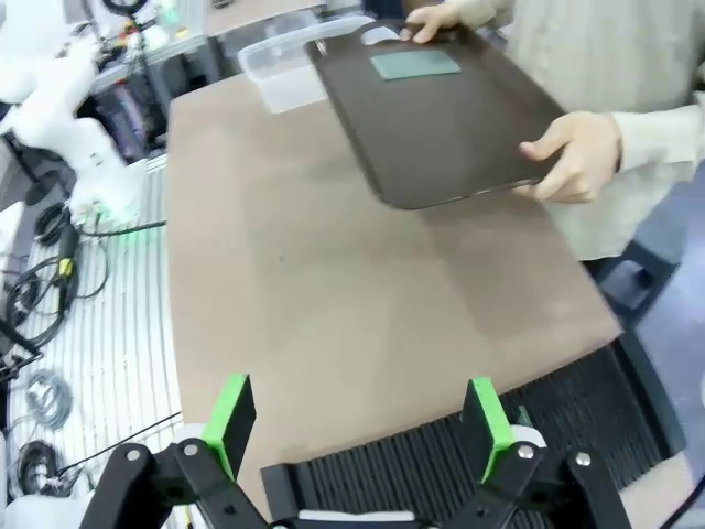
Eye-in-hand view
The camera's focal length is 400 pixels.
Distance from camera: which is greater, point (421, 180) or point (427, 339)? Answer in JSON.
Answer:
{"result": "point (427, 339)"}
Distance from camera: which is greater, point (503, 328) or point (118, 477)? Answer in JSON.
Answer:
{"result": "point (503, 328)"}
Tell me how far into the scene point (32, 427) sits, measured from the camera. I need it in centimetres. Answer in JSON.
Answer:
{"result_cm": 58}
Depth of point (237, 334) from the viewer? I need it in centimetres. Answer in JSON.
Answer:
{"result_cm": 52}
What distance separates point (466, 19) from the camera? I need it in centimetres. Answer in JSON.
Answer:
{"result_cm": 54}
